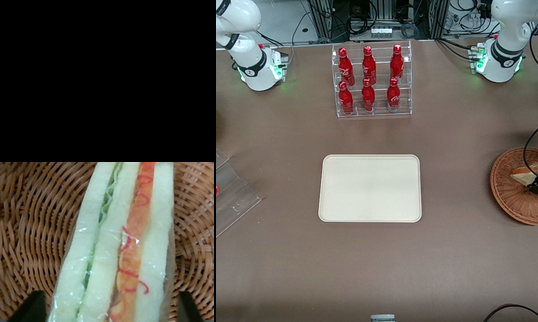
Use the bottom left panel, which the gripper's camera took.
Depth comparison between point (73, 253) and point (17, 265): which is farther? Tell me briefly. Point (17, 265).
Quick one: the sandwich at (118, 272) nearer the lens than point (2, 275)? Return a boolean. True
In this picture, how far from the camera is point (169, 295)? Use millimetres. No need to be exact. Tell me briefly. Roughly 142 millimetres.
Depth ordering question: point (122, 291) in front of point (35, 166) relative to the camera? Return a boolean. True
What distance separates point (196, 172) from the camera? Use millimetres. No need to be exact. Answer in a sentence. It's 178 millimetres away.
